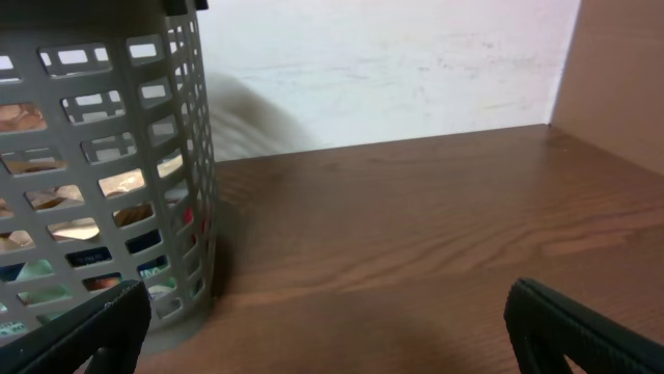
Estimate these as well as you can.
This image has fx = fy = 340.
How far into the scene is the brown panel at pixel (612, 72), counting from the camera in inches? It's roughly 21.3 inches from the lens.
Checking: how far is point (98, 184) from my camera right now in inches? The depth is 7.3 inches.
Compared with point (360, 350), is point (159, 29) farther from the camera? Yes or no? no
